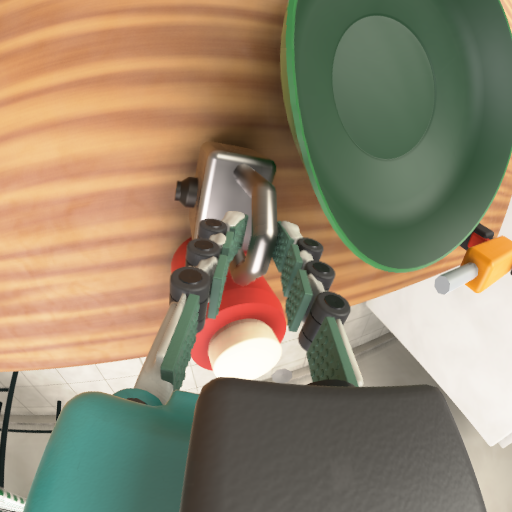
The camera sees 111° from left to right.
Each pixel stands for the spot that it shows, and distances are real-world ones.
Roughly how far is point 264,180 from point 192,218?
0.107 metres

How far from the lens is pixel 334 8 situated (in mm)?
186

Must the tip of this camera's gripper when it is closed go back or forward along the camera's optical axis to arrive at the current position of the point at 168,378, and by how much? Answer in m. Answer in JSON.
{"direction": "back", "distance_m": 0.088}

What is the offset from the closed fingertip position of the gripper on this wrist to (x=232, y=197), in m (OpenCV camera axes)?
(-0.021, -0.042, 0.062)

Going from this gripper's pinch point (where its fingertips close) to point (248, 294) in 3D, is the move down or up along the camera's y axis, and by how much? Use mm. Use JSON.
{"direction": "down", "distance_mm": 36}

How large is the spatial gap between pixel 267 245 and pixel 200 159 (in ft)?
0.433

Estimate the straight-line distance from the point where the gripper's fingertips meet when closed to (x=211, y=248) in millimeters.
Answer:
43

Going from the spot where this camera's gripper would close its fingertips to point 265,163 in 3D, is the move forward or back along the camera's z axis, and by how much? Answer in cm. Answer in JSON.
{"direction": "forward", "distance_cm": 5.6}

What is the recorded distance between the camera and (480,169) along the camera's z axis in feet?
1.035

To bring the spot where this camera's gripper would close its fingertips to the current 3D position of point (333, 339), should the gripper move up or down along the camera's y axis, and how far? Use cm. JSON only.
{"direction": "down", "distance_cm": 3.3}

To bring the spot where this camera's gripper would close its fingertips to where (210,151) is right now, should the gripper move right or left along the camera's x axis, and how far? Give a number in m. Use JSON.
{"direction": "left", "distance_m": 0.037}

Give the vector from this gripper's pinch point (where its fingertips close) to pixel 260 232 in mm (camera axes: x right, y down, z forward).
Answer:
(1, -7, -4)

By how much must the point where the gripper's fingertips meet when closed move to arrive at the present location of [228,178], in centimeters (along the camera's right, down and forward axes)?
(-2.3, -5.6, 5.3)

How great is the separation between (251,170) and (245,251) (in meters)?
0.084

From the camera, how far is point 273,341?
0.201 m

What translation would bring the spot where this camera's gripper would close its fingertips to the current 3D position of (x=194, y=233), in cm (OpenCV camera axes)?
(-5.4, -1.4, 7.4)

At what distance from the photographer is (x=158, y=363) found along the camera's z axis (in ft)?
0.207

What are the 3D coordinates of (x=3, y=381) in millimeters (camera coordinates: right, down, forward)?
(-1799, 894, 1118)

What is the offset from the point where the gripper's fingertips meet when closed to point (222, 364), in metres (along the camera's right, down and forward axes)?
(-0.027, 0.089, 0.042)

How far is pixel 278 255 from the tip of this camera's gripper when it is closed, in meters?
0.013
